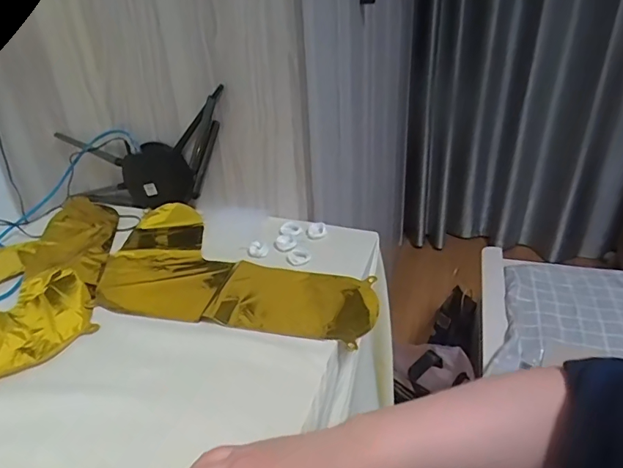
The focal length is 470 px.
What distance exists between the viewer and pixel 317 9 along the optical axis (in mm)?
661

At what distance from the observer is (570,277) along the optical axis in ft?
3.92

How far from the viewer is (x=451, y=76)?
1.41 m

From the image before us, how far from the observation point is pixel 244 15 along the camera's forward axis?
1.962 ft

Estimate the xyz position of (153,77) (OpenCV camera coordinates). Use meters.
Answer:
(-0.233, -0.230, 0.687)

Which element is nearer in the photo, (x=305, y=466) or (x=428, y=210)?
(x=305, y=466)

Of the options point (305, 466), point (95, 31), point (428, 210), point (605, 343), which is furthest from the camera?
point (428, 210)

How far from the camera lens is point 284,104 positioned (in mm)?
643

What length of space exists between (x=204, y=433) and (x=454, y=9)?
4.512ft

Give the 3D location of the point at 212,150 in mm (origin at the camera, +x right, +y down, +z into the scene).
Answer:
(-149, -127, 704)

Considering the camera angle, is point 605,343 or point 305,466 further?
point 605,343

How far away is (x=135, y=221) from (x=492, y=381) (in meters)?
0.57

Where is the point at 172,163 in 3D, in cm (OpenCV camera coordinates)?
(-21.8, -11.1, 73.2)

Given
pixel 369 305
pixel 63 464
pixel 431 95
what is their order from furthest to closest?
pixel 431 95 → pixel 369 305 → pixel 63 464

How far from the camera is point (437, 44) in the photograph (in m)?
1.51

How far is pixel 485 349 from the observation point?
3.335 ft

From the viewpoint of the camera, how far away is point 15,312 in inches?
21.79

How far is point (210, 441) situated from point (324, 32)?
0.57 metres

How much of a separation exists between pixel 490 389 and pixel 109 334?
1.289 ft

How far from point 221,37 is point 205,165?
0.19 m

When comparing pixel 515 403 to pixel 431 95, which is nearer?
pixel 515 403

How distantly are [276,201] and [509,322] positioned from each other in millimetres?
612

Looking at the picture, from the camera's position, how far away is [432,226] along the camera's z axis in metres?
2.02
